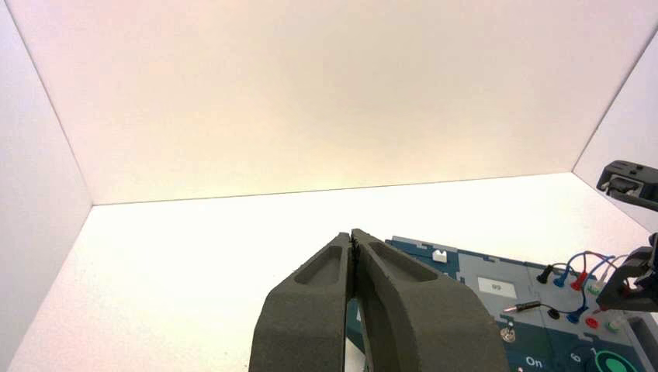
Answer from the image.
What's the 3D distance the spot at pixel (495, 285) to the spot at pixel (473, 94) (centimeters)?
~37.7 centimeters
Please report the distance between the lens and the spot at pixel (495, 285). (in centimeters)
~46.3 centimeters
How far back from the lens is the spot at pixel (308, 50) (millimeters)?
~541 millimeters
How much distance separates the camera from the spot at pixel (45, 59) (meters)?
~0.469 meters
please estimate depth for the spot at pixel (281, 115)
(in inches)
~23.4 inches
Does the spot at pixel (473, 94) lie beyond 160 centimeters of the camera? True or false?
false
